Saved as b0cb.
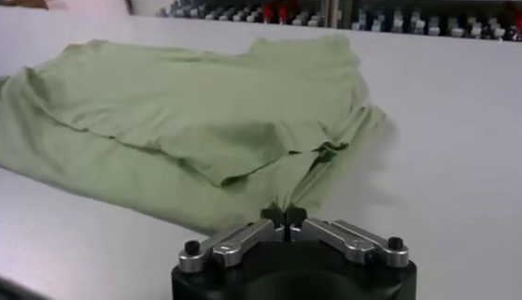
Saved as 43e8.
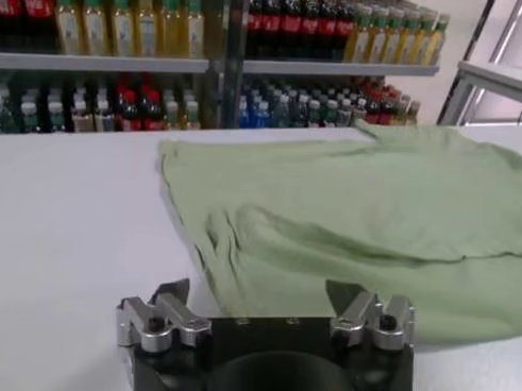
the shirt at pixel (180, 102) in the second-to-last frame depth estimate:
44.2 centimetres
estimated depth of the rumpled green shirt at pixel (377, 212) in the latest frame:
39.4 centimetres
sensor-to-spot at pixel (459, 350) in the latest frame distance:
25.9 centimetres
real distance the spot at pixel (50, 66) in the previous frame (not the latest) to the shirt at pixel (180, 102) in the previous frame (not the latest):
30.3 centimetres
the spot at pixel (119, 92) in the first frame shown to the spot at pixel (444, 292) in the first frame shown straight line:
46.9 centimetres
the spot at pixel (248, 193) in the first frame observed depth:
29.4 centimetres
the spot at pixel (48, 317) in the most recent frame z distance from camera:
22.5 centimetres
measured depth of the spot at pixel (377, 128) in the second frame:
60.8 centimetres
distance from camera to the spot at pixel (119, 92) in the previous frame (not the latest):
47.3 centimetres
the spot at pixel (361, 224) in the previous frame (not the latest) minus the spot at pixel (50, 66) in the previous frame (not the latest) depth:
-29.9 centimetres
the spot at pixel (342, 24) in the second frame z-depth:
126.0 centimetres
